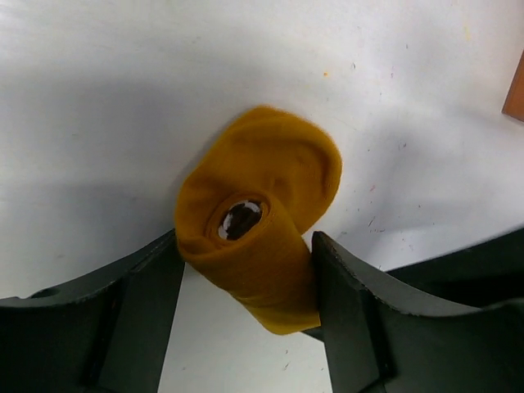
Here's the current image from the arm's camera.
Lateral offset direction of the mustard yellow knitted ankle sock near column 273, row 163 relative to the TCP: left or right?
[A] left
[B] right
B
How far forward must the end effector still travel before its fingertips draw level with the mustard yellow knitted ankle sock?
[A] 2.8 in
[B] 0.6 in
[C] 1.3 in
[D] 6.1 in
C
